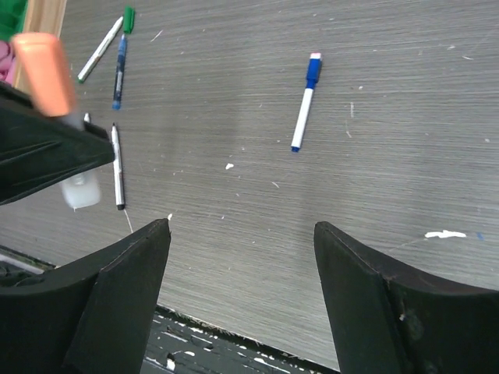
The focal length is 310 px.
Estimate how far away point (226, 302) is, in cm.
35.8
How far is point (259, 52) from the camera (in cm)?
37.7
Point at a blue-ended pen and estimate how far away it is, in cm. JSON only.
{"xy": [316, 58], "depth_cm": 33.1}
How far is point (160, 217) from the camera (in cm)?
41.2
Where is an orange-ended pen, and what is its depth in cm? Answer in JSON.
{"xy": [40, 54], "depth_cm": 17.1}
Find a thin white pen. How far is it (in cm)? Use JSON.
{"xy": [117, 26], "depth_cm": 48.2}
